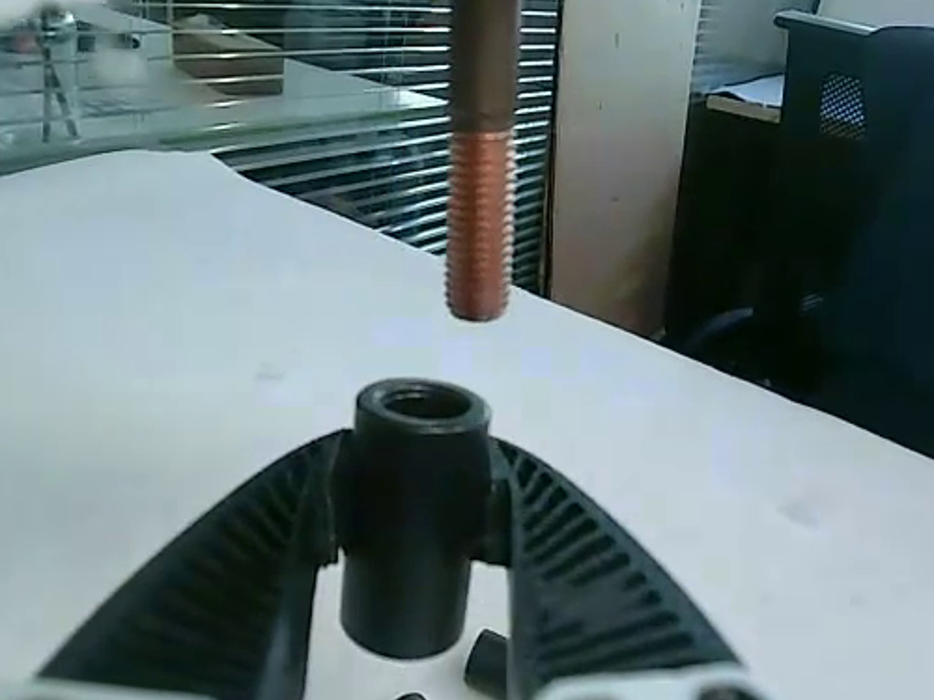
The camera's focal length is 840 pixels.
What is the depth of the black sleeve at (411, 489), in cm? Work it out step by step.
Actual span ≈ 4.2 cm
Opposite edges: (406, 659), (415, 380)
Span in pixels = √((415 − 406)² + (659 − 380)²) = 279 px
Depth = focal length × actual span / span in pixels = 840 × 4.2 / 279 = 12.6 cm
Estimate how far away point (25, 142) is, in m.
0.837
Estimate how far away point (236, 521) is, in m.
0.105
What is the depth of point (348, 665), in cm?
27.6
